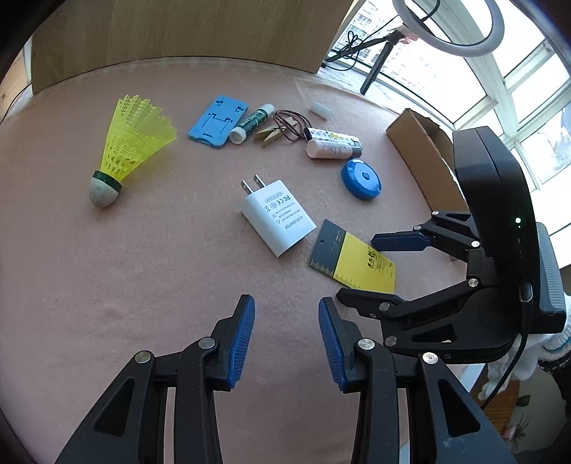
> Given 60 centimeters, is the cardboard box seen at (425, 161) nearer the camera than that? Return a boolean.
True
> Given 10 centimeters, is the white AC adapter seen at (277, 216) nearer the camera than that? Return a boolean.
False
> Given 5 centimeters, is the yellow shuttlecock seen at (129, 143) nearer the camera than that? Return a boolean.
False
